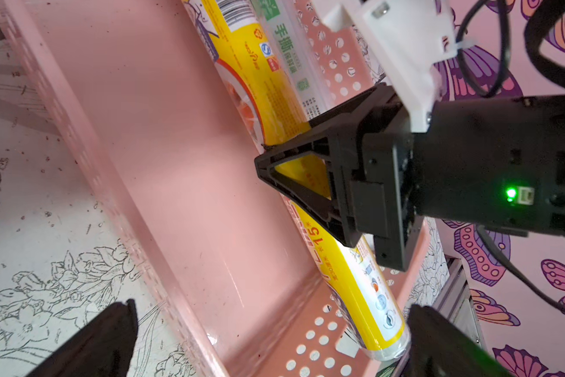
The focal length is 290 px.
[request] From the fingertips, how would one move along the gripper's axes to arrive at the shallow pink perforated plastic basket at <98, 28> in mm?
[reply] left by 122, up by 71 and forward by 158
